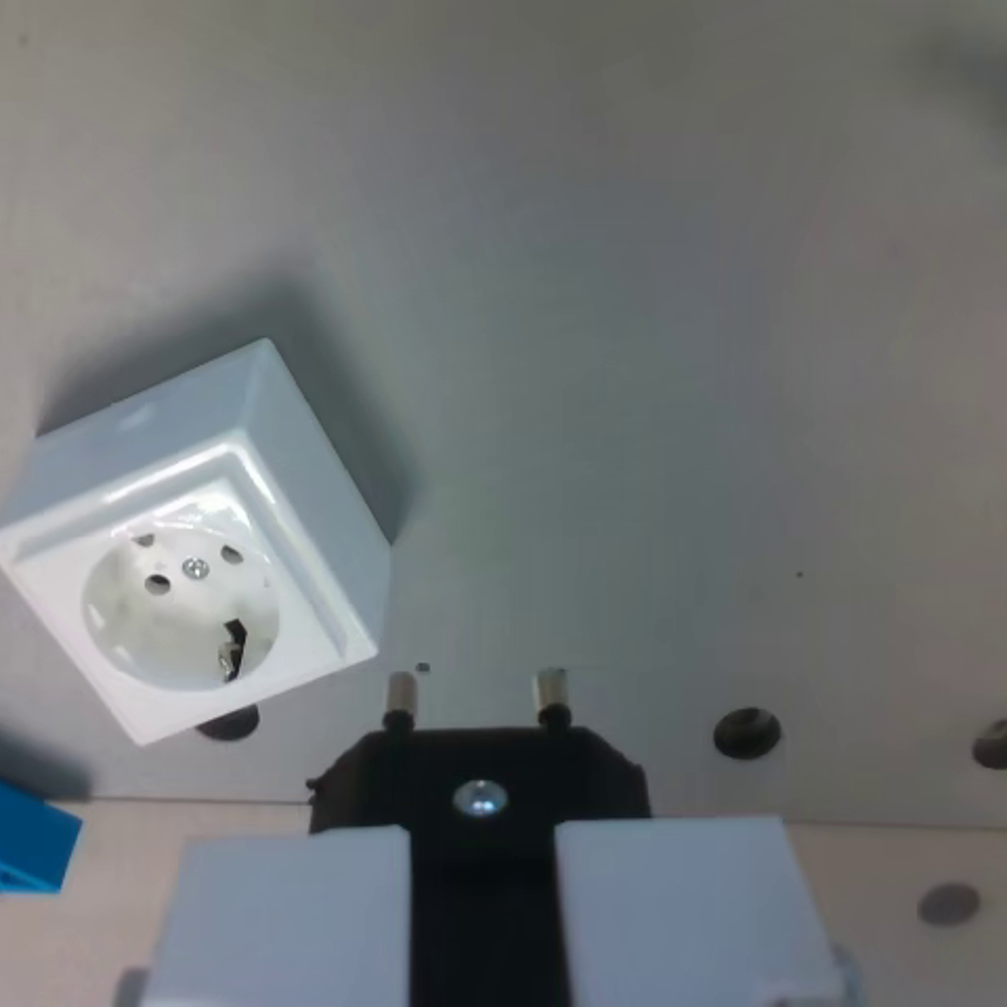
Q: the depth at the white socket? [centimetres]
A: 27.3
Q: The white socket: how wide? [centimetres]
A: 7.3
